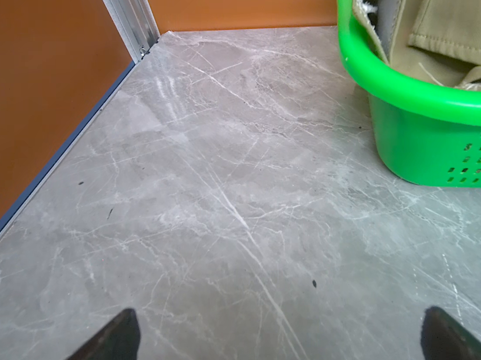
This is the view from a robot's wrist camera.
**Question:** I want to touch the green basket seen at 453,138. How should I move, in my own frame? Use millimetres. Answer in a sentence.
**Answer:** The green basket seen at 453,138 is 91 mm right, 26 mm up and 82 mm forward.

